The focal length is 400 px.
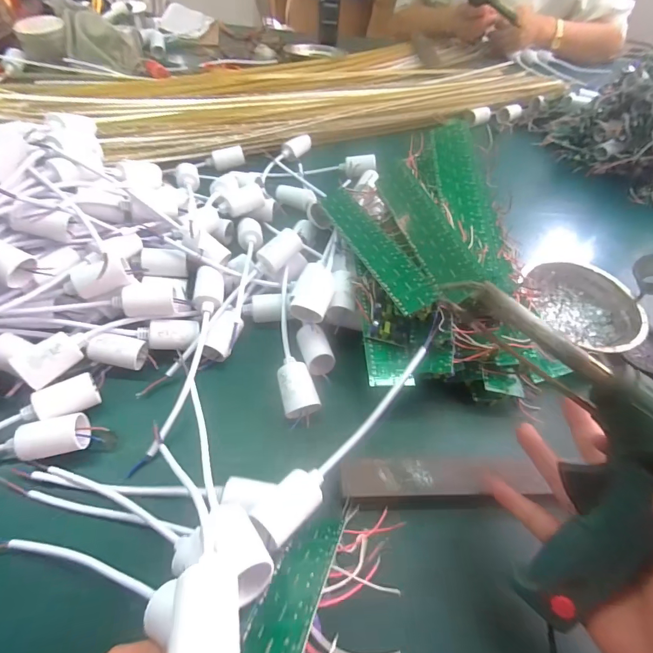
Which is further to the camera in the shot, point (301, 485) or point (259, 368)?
point (259, 368)

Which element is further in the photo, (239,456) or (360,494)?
(239,456)

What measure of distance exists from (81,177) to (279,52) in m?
0.619

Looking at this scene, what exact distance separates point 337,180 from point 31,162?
36.4 centimetres

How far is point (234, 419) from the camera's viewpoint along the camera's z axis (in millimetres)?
357

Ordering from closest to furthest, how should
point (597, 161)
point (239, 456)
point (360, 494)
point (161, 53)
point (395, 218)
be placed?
point (360, 494)
point (239, 456)
point (395, 218)
point (597, 161)
point (161, 53)

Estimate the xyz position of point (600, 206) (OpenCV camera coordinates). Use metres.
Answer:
(0.436, -0.191, 0.631)

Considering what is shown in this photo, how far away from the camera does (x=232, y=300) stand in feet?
1.274

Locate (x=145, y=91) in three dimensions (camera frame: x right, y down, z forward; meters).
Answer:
(-0.277, -0.361, 0.608)

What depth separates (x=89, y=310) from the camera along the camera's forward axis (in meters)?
0.362

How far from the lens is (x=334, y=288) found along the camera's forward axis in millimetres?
371

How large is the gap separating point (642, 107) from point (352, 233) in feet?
1.764

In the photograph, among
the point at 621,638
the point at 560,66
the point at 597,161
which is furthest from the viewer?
the point at 560,66

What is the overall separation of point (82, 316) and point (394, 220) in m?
0.313

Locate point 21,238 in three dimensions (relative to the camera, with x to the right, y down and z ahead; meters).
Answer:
(-0.275, -0.080, 0.357)

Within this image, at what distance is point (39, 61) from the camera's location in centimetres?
69.7

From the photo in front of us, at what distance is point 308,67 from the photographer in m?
0.762

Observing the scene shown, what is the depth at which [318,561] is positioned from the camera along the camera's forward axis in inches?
9.04

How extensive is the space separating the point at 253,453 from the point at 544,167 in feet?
2.175

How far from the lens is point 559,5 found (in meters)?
0.934

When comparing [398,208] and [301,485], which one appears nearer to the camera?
[301,485]

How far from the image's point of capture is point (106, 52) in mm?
702

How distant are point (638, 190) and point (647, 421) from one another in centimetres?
54.6
